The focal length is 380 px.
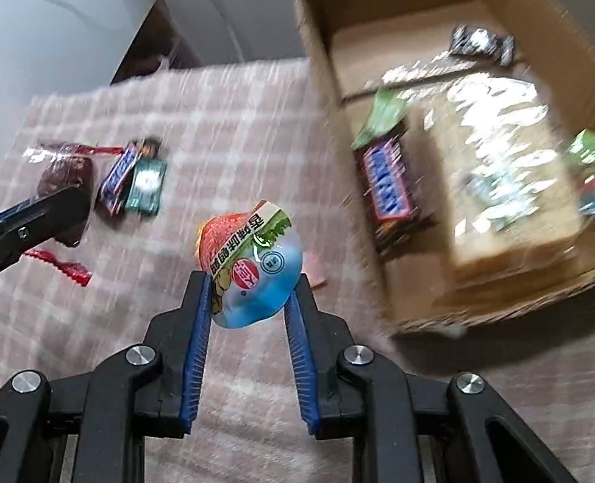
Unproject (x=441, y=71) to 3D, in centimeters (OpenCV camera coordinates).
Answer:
(11.0, -11.9, 24.0)

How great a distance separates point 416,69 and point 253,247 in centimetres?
21.0

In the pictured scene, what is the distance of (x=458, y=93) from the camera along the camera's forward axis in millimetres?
194

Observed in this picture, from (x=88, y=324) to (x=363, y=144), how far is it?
0.24 metres

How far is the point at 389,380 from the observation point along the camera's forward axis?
75mm

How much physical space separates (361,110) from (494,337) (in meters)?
0.17

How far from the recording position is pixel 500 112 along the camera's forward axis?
180 mm

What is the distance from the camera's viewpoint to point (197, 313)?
3.85 inches

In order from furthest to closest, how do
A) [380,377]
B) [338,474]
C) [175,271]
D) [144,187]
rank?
[144,187] > [175,271] > [338,474] > [380,377]

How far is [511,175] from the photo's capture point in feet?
0.56

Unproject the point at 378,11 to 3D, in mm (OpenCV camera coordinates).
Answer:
(75, -187, 266)

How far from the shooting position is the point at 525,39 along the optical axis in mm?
214

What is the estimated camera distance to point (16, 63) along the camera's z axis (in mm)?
373

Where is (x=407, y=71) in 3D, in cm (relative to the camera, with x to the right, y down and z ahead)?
(8.5, -12.1, 24.8)

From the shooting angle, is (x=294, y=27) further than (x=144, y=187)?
Yes

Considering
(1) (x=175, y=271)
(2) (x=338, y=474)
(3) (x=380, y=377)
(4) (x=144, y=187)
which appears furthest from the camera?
(4) (x=144, y=187)

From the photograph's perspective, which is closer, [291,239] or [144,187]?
[291,239]

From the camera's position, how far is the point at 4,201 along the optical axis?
1.121 ft

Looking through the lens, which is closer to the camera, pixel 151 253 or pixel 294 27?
pixel 151 253

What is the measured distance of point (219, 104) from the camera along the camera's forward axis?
0.29 metres

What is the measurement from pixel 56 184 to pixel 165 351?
0.415 ft

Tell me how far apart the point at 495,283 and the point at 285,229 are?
13.6 cm

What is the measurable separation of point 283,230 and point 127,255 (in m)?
0.20
